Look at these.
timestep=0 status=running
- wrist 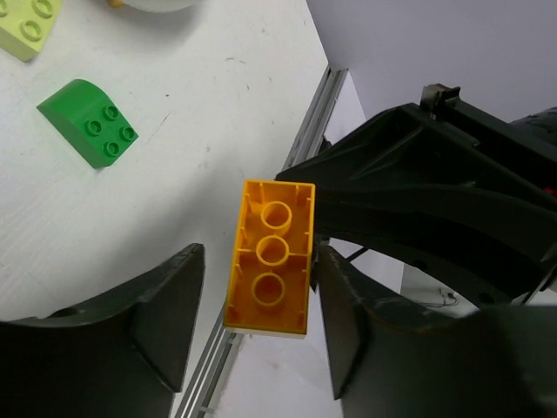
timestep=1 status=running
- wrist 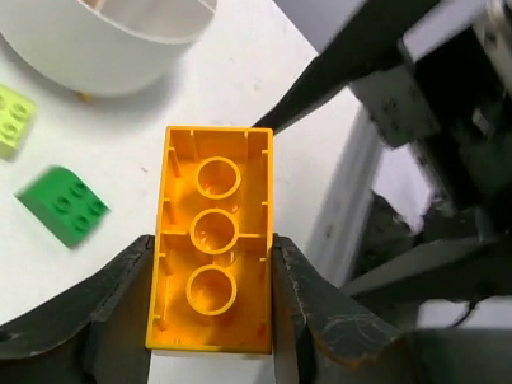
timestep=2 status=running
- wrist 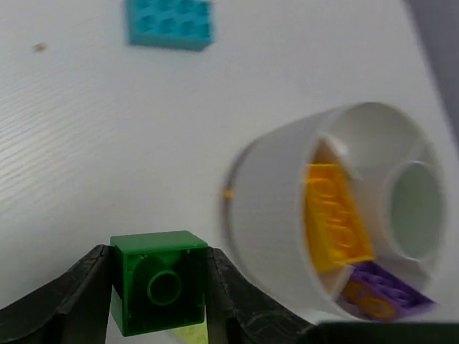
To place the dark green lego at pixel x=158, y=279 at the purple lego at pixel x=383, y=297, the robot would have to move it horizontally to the right in the image.
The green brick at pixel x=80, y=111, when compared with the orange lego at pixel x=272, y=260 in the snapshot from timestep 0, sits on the left.
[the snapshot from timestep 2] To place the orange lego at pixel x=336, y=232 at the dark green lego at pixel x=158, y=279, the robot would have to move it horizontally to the left in the image.
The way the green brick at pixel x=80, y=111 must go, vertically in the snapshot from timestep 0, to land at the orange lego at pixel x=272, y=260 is down.
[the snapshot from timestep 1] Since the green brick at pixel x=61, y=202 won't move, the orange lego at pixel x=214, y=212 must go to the left in the image to meet it.
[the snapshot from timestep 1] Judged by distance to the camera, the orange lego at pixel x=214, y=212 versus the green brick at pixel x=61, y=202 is closer.
